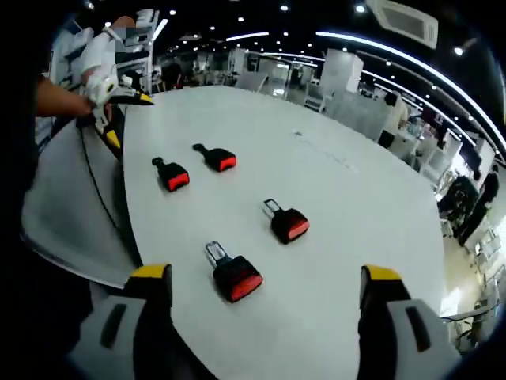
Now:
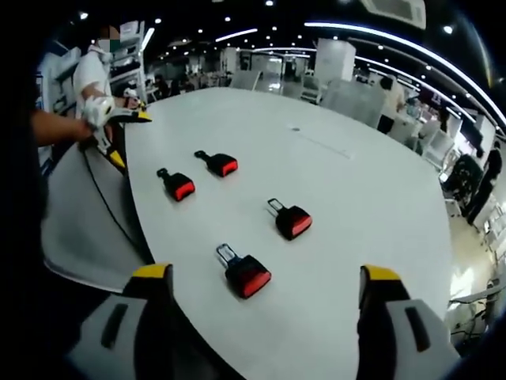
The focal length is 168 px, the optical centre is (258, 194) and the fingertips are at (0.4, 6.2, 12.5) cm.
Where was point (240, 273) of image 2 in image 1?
[230, 274]
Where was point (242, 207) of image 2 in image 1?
[237, 204]
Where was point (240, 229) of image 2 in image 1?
[234, 227]
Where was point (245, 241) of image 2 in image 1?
[237, 241]
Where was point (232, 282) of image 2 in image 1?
[219, 283]
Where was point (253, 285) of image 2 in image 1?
[242, 288]
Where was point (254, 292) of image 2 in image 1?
[243, 296]
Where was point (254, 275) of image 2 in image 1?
[245, 277]
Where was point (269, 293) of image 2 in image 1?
[260, 297]
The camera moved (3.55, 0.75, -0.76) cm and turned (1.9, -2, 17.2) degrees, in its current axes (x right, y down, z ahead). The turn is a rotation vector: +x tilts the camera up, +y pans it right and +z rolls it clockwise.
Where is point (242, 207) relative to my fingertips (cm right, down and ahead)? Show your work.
In image 1: (237, 204)
Lens distortion: small
Corrected for the turn = (237, 204) rotated by (-1.9, 2, -17.2) degrees = (248, 214)
Shift in y = 214 - 207 = 7 px, too small to triangulate
Estimated depth ≈ 32.1 cm
Right of the camera = (x - centre x) × depth / focal length = (242 - 258) × 32.1 / 168 = -3.1 cm
Down from the camera = (y - centre y) × depth / focal length = (207 - 194) × 32.1 / 168 = 2.5 cm
Offset = (right, down, depth) - fingertips = (-3.1, 2.5, 32.1) - (0.4, 6.2, 12.5) = (-3.5, -3.7, 19.6) cm
If I closed now, would that point be between the fingertips? no
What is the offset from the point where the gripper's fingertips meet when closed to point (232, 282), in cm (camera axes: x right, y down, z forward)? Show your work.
In image 1: (219, 283)
Lens distortion: too large to triangulate
Estimated depth ≈ 20.1 cm
Right of the camera ≈ -3.5 cm
Down from the camera ≈ 11.8 cm
Offset = (right, down, depth) - fingertips = (-3.5, 11.8, 20.1) - (0.4, 6.2, 12.5) = (-3.9, 5.6, 7.6) cm
If I closed now, would that point be between the fingertips? no
